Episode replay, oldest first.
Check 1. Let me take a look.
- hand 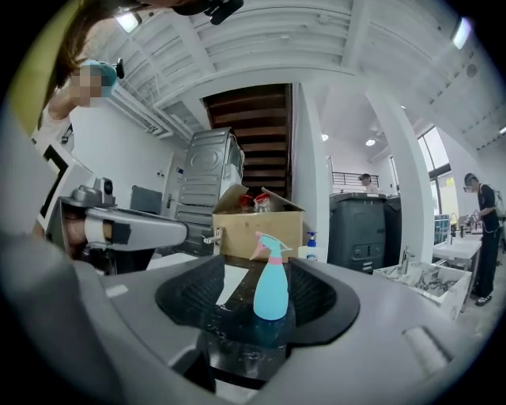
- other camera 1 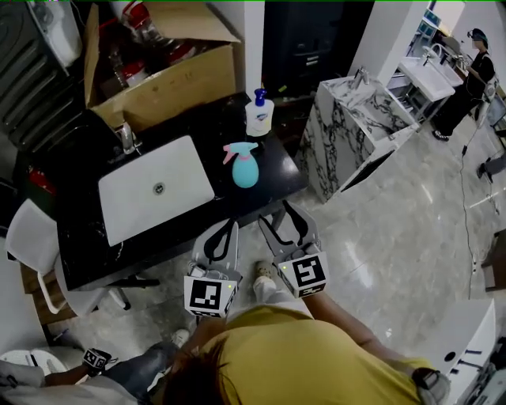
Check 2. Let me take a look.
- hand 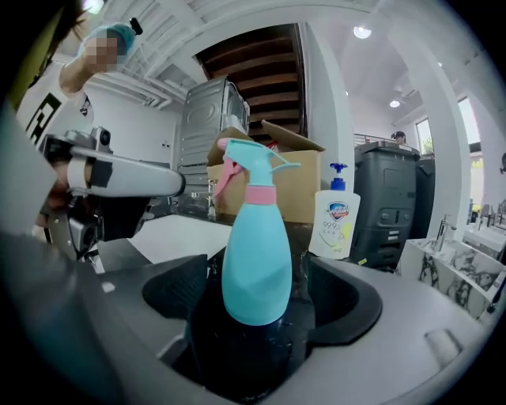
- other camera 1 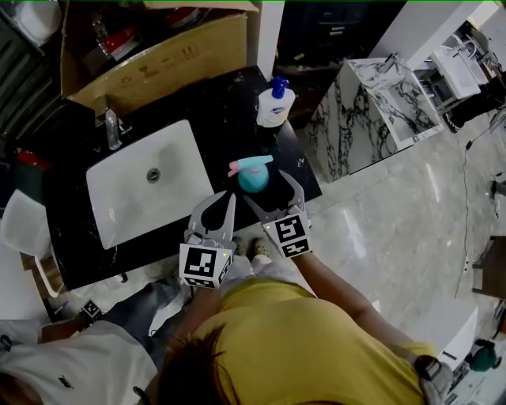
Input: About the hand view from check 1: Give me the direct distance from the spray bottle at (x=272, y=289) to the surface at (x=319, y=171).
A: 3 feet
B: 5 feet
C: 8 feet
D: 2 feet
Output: A
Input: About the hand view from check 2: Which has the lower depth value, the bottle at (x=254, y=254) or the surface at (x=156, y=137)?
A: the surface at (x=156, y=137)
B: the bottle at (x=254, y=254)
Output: B
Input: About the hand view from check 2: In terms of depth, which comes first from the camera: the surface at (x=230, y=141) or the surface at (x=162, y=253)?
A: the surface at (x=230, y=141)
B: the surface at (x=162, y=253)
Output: A
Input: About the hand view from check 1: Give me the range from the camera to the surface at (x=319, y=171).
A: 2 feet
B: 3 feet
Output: B
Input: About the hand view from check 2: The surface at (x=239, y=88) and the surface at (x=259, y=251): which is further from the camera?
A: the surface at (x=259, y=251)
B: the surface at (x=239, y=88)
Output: B
